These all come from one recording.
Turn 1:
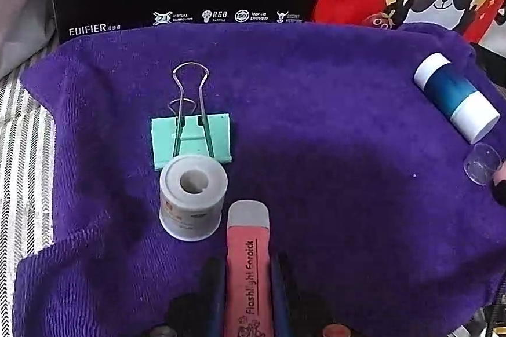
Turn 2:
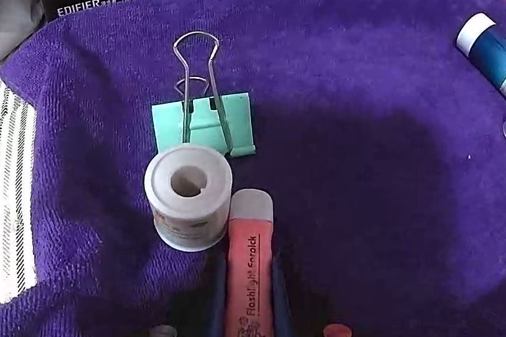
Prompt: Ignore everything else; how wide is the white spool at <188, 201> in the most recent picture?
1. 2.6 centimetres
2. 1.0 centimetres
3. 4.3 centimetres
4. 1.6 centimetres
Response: 1. 2.6 centimetres

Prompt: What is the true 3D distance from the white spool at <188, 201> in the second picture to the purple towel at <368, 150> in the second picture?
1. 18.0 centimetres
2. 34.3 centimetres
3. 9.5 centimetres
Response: 3. 9.5 centimetres

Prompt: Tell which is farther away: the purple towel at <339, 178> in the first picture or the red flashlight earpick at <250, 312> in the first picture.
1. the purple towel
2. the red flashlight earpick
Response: 1. the purple towel

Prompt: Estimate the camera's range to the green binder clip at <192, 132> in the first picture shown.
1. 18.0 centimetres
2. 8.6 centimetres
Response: 1. 18.0 centimetres

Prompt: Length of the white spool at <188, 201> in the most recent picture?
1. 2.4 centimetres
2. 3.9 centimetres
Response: 2. 3.9 centimetres

